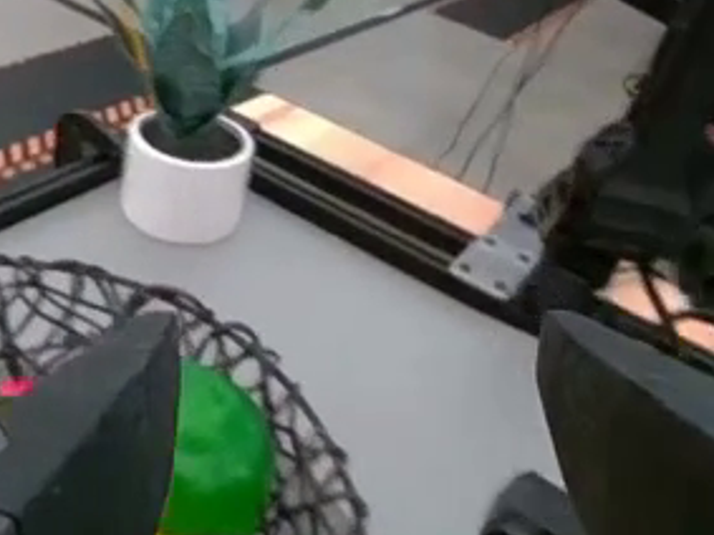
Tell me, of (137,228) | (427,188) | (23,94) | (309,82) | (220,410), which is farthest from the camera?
(309,82)

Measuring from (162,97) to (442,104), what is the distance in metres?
2.76

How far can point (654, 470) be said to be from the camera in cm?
8.3

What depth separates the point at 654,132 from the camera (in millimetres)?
549

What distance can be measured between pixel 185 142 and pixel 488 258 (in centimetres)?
26.6

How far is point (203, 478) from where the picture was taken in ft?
1.12

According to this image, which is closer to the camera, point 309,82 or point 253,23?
point 253,23

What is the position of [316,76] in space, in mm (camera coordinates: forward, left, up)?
(3239, 166, 765)

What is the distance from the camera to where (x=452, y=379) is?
1.936 ft

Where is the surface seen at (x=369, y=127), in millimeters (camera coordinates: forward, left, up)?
(2951, -40, 509)

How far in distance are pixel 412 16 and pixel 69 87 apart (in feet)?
6.56

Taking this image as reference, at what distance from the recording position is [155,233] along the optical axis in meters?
0.64

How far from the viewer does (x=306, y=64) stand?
10.879 ft

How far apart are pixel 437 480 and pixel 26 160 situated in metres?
2.04

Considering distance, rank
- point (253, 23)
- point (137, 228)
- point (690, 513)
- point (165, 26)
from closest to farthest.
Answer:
point (690, 513), point (165, 26), point (253, 23), point (137, 228)

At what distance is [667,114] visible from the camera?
541 millimetres

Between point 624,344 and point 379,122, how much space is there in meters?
2.96

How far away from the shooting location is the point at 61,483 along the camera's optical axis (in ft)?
0.22

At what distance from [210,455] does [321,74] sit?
3031 millimetres

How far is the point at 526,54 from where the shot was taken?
398.9 cm

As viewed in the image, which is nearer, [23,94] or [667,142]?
[667,142]

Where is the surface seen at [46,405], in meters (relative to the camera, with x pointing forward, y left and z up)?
(0.077, 0.030, -0.013)

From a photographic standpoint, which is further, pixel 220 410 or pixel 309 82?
pixel 309 82
